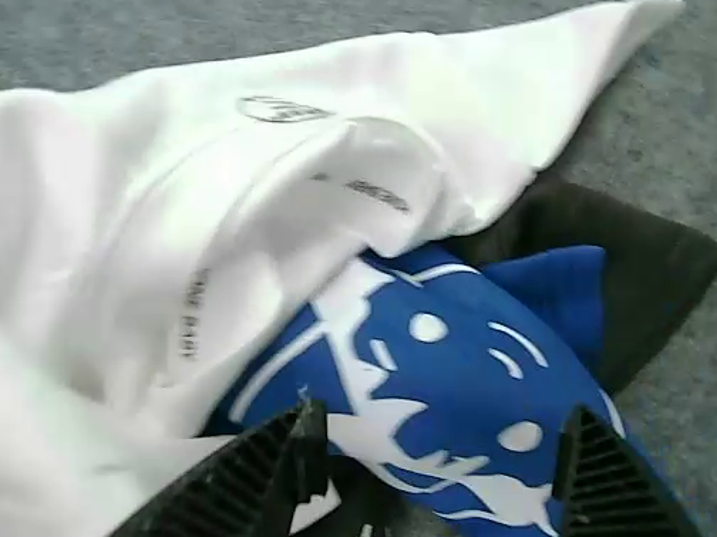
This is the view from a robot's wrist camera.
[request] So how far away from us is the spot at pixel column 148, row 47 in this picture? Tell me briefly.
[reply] About 26 centimetres.
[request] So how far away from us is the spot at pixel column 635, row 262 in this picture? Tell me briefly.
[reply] About 24 centimetres.
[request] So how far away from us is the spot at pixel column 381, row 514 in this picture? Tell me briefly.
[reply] About 22 centimetres.
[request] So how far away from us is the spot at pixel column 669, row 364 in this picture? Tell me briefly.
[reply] About 25 centimetres.
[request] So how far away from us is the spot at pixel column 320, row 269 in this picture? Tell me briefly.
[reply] About 19 centimetres.
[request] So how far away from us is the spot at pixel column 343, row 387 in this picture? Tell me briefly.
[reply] About 18 centimetres.
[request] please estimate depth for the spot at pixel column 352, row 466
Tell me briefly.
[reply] Maybe 22 centimetres.
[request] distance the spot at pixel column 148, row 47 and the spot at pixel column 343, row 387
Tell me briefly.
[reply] My estimate is 17 centimetres.
